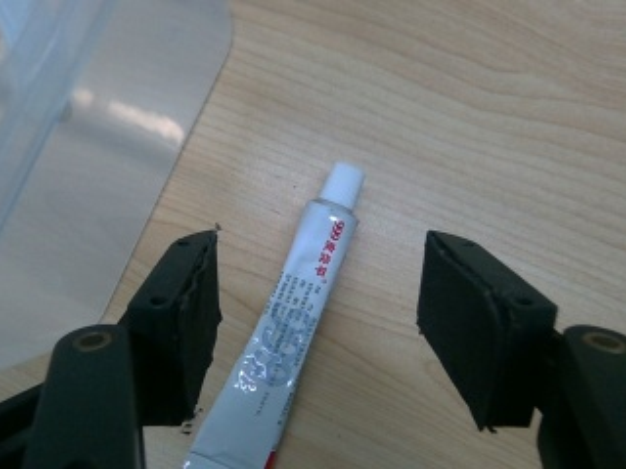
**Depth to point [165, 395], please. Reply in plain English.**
The estimated depth of point [165, 395] from the camera is 73 mm.

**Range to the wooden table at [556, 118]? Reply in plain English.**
By my estimate, the wooden table at [556, 118] is 186 mm from the camera.

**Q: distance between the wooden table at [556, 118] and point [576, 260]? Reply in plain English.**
Measured point to point, the wooden table at [556, 118] and point [576, 260] are 61 mm apart.

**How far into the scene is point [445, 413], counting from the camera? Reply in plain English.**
Along the camera's viewing axis, point [445, 413] is 174 mm out.

